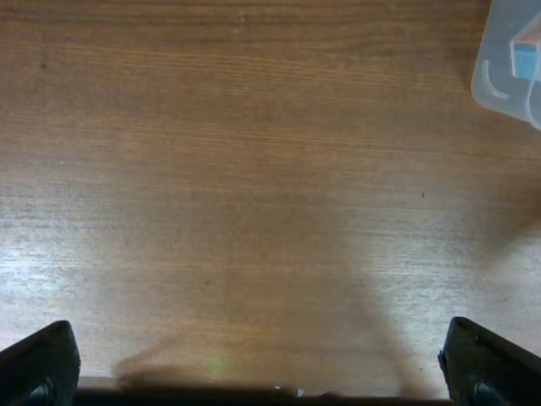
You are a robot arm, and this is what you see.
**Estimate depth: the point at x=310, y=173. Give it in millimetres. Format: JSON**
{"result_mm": 278}

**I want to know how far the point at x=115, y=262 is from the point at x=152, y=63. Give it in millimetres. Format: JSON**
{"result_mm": 158}

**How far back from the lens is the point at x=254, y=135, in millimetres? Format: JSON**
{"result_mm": 267}

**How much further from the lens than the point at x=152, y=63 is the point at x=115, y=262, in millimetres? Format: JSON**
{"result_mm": 55}

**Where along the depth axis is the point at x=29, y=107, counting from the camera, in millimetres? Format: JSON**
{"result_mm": 257}

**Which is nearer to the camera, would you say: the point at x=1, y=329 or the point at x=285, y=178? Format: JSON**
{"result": "point at x=285, y=178"}

